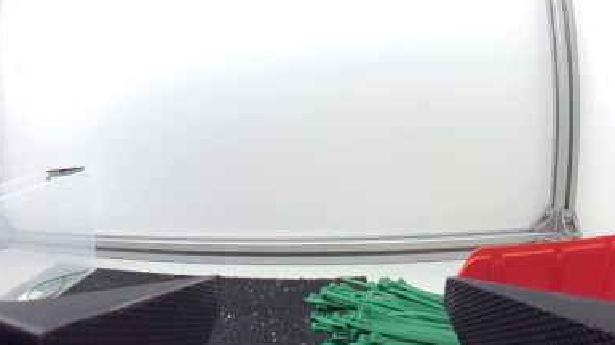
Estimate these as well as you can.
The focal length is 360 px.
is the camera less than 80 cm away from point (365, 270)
Yes.
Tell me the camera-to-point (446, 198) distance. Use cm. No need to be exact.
60
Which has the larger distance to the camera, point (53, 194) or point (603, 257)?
point (53, 194)
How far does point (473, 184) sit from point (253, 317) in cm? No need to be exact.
43
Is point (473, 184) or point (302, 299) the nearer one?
point (302, 299)
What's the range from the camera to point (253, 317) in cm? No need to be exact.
42
